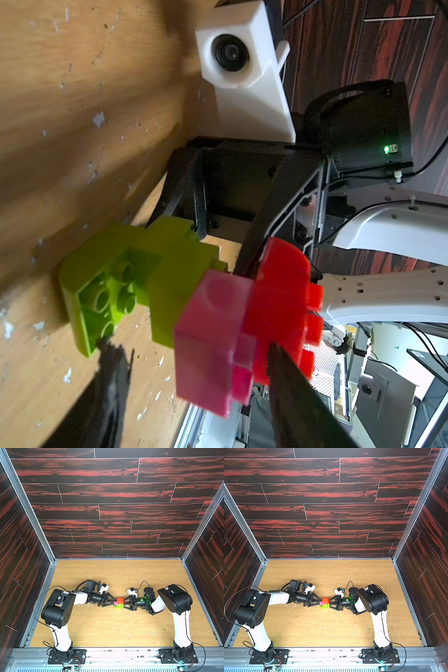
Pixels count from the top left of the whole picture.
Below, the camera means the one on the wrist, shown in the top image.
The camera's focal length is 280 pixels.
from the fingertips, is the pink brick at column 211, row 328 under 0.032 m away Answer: yes
